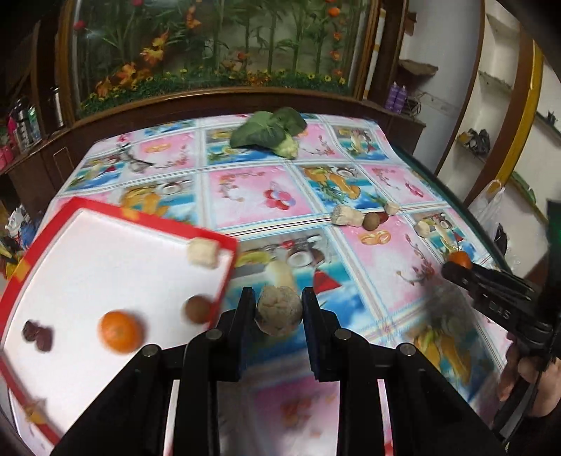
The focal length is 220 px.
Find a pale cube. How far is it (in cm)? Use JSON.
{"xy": [202, 253], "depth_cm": 17.5}
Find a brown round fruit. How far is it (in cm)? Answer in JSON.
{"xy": [198, 308], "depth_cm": 14.3}
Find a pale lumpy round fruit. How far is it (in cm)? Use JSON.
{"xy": [278, 310], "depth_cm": 10.4}
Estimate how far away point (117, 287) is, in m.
0.154
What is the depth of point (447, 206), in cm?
33.3
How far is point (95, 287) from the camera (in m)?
0.147
